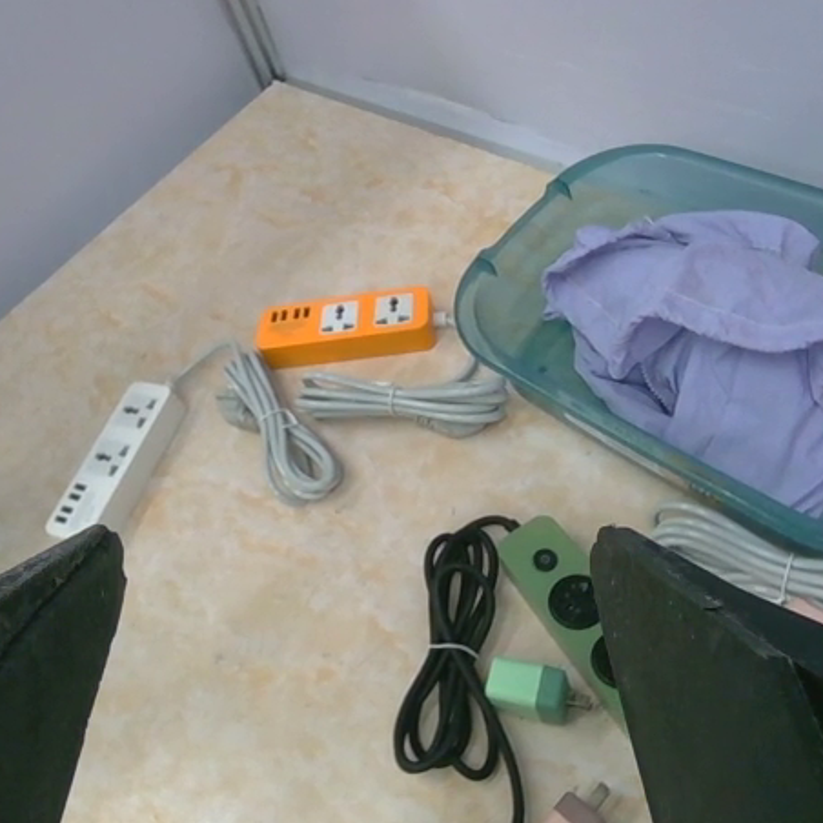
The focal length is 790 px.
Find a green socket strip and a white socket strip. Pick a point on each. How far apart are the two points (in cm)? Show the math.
Green socket strip: pixel (541, 554), depth ≈ 52.8 cm
White socket strip: pixel (135, 439), depth ≈ 68.0 cm
Difference across the image ≈ 32.9 cm
Depth difference = 68.0 - 52.8 = 15.2 cm
Straight-line distance = √(difference across the image² + depth difference²) = √(32.9² + 15.2²) = 36.2 cm
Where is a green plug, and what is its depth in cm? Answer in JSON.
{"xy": [530, 694], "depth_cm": 47.0}
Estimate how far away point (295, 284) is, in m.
0.780
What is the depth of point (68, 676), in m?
0.119
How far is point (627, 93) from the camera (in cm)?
68.9
